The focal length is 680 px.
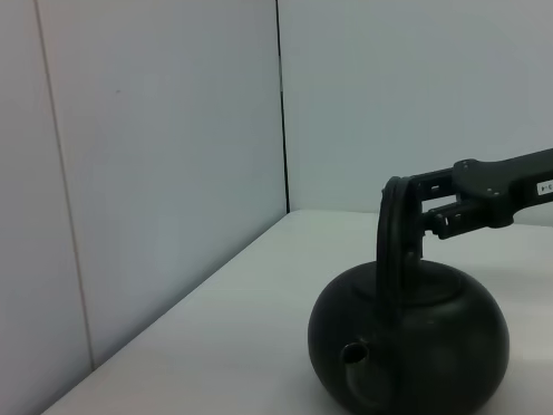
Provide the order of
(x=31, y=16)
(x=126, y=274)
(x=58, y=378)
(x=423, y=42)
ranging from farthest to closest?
(x=423, y=42), (x=126, y=274), (x=58, y=378), (x=31, y=16)

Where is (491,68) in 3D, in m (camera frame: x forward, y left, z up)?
(0.749, -0.234, 0.152)

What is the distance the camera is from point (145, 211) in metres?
0.600

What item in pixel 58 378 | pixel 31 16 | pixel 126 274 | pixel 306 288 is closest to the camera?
pixel 31 16

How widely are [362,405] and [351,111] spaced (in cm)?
45.9

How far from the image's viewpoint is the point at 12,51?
44.4 cm

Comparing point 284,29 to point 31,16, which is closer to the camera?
point 31,16

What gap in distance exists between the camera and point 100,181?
54.0 cm

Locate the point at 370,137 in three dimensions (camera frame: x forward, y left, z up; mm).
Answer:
(829, -115, 85)

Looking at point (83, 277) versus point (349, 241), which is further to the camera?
point (349, 241)

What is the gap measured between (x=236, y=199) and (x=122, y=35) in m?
0.264

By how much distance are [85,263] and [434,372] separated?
27.7cm

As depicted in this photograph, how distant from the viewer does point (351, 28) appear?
2.587 feet

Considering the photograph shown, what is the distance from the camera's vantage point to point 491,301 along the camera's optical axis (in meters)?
0.460

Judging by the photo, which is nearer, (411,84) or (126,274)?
(126,274)

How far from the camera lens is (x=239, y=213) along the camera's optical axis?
771 millimetres

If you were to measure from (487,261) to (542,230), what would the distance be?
112 millimetres

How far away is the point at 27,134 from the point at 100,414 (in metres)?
0.205

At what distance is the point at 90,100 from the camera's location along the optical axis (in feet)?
1.703

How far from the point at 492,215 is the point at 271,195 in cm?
41.5

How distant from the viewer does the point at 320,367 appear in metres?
0.461

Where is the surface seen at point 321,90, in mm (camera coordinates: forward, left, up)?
(829, -55, 143)

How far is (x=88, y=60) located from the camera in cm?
51.2
